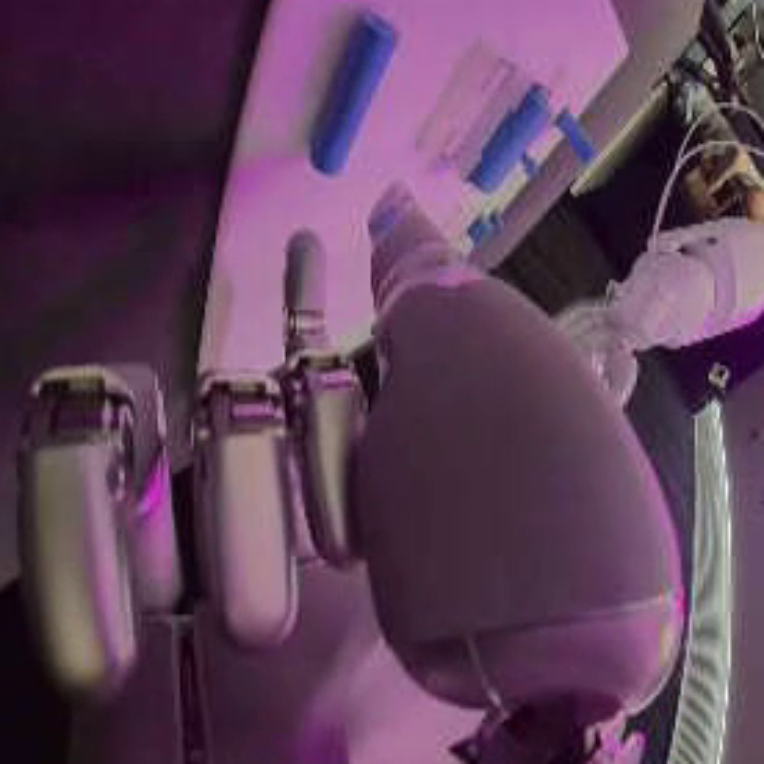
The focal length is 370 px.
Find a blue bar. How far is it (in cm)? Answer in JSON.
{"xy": [358, 89], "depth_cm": 11.1}
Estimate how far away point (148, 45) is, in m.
0.074
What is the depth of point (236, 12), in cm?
8.4
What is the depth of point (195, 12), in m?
0.076
